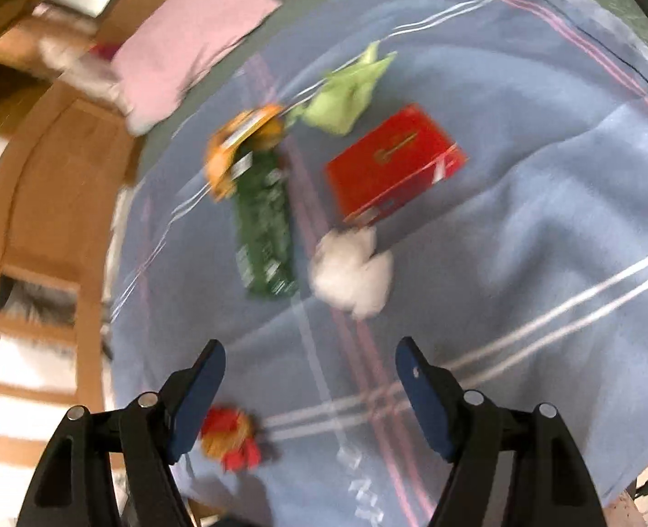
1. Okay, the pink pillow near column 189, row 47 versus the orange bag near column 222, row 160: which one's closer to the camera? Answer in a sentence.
The closer one is the orange bag.
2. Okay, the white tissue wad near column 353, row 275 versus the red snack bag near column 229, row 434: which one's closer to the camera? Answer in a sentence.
The closer one is the white tissue wad.
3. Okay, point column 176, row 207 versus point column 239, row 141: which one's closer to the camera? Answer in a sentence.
The closer one is point column 239, row 141.
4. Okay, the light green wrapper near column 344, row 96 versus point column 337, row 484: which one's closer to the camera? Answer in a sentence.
The closer one is point column 337, row 484.
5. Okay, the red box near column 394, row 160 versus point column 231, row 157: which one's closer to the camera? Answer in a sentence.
The closer one is the red box near column 394, row 160.
